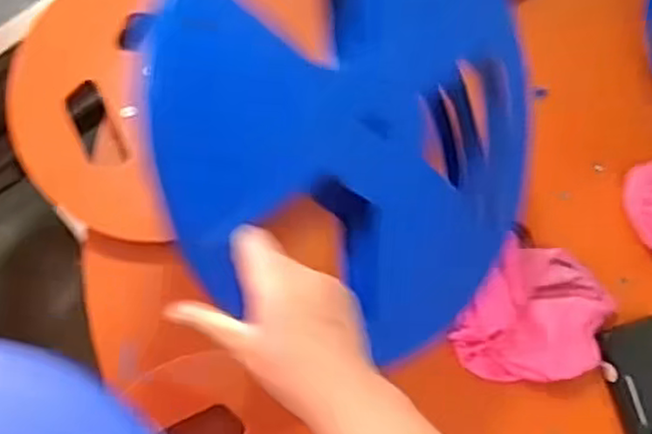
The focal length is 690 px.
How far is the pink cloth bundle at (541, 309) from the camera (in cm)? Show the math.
Endpoints: (568, 255), (489, 381)
Physical size ≈ 15.2 cm
Size in pixels = √((568 - 489)² + (381 - 255)²) = 149 px
Depth = focal length × physical size / size in pixels = 690 × 15.2 / 149 = 70.4 cm
